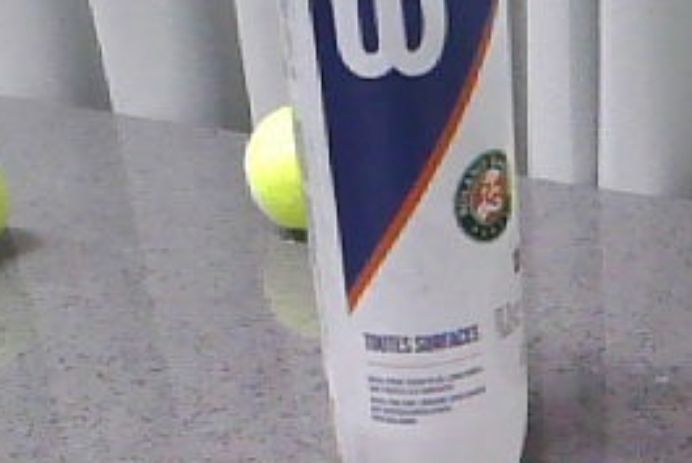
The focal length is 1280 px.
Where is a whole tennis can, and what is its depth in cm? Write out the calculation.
Position in the image: (403, 176)
Edges: (306, 189), (515, 178)
Span in the image = √((515 − 306)² + (189 − 178)²) = 209 px
Real span ≈ 6.8 cm
Depth = focal length × real span ÷ span in the image = 1280 × 6.8 ÷ 209 = 41.6 cm
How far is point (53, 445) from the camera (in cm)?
52.2
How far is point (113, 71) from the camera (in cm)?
92.5
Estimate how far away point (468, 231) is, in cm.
41.3
